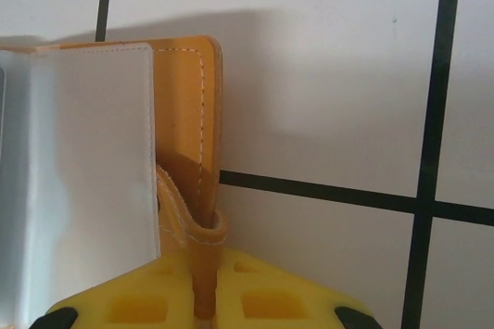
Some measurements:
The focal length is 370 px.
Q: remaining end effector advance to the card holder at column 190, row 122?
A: Estimated 1.5 centimetres.
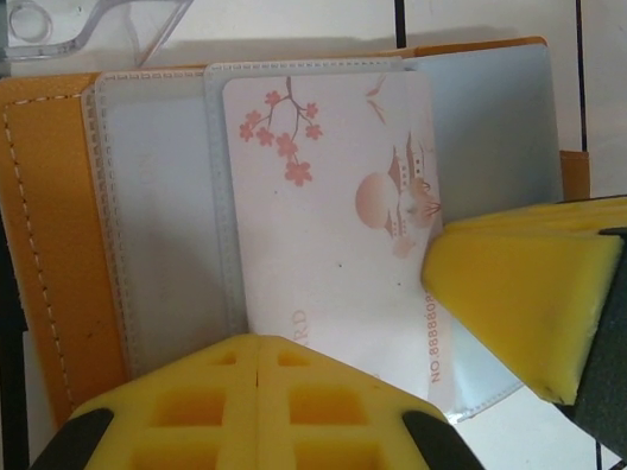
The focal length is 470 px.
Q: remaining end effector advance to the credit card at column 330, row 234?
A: Estimated 1.7 centimetres.
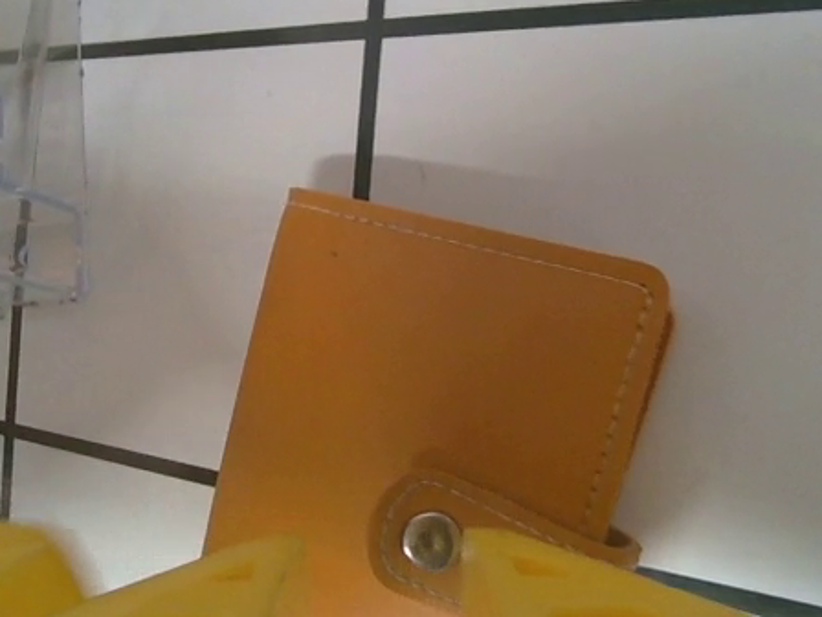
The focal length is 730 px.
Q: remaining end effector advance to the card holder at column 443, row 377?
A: Estimated 3.6 centimetres.
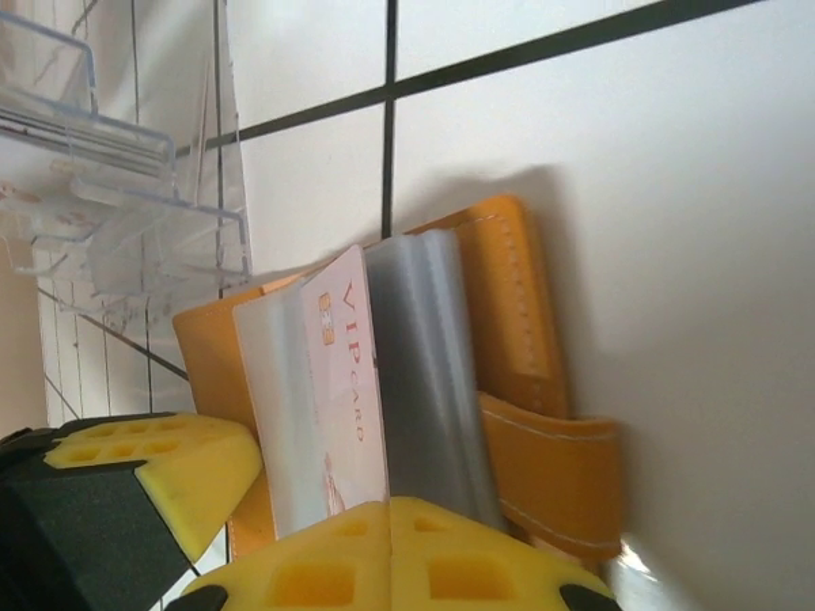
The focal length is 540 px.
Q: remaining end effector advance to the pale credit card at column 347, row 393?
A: Estimated 1.8 centimetres.
